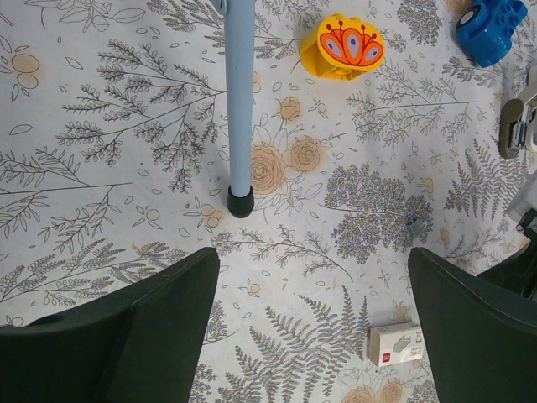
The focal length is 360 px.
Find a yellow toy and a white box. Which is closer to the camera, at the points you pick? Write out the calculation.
Yellow toy: at (341, 48), depth ≈ 27.9 cm
White box: at (396, 342), depth ≈ 33.5 cm
Compare the depths: 27.9 < 33.5
Answer: yellow toy
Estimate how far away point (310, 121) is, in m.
0.30
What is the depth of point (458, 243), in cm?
39.5
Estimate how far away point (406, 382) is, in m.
0.37
